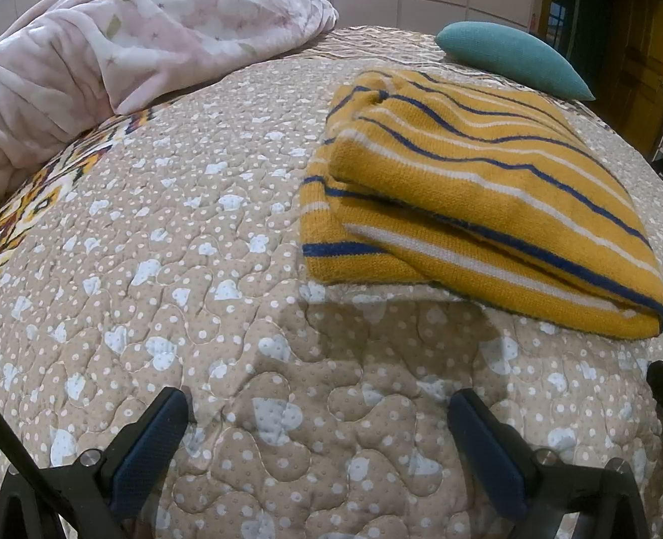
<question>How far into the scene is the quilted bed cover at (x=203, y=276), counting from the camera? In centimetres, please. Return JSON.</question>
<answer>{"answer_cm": 13.8}</answer>
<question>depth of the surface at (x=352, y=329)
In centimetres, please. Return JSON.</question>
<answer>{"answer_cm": 12.2}</answer>
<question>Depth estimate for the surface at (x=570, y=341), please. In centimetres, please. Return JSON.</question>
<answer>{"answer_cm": 11.2}</answer>
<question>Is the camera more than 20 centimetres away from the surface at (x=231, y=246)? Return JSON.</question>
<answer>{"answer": false}</answer>
